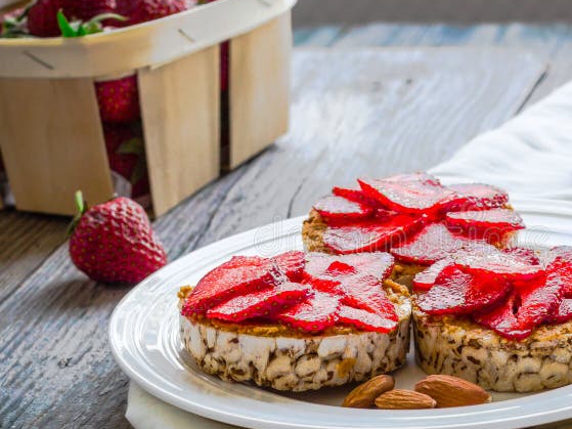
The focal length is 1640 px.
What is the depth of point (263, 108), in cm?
87.0
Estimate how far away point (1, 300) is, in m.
0.667
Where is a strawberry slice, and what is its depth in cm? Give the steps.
Location: (260, 302)
Edges: (207, 315), (310, 290)
Span in pixels = √((310 - 207)² + (315 - 290)²) = 106 px
Physical span ≈ 3.5 cm
Distance from the camera = focal length × physical span / span in pixels = 1640 × 3.5 / 106 = 54.2 cm
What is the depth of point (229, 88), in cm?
83.7
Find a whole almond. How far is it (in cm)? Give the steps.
Location: (452, 391)
Edges: (415, 384), (491, 398)
Span in pixels = √((491 - 415)² + (398 - 384)²) = 77 px
Physical span ≈ 2.5 cm
Distance from the camera = focal length × physical span / span in pixels = 1640 × 2.5 / 77 = 53.2 cm
